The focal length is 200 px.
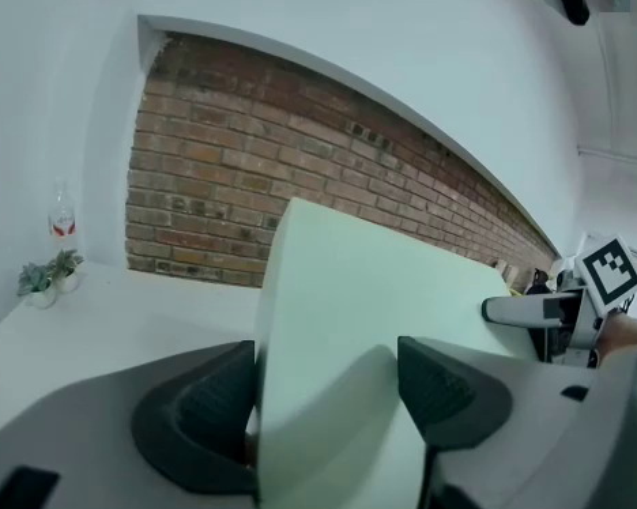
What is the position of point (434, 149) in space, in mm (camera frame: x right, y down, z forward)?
(547, -495, 818)

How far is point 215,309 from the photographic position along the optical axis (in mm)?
454

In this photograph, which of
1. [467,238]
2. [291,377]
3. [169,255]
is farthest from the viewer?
[467,238]

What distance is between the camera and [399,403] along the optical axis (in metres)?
0.09

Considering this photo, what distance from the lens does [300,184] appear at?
0.70m

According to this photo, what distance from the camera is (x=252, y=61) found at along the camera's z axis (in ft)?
1.58

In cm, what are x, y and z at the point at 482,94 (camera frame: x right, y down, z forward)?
(72.9, -70.9, 61.0)

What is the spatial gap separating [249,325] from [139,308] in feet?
0.81

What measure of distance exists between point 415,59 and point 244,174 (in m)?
0.71

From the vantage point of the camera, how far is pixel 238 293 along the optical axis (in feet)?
1.77

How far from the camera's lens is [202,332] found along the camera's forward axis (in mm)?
381

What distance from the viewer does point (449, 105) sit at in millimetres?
591

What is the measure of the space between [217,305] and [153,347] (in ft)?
0.59

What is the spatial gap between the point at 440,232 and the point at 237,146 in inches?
41.91

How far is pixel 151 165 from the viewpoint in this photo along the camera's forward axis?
1.700 ft

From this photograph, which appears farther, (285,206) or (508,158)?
(508,158)

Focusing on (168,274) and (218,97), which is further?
(168,274)

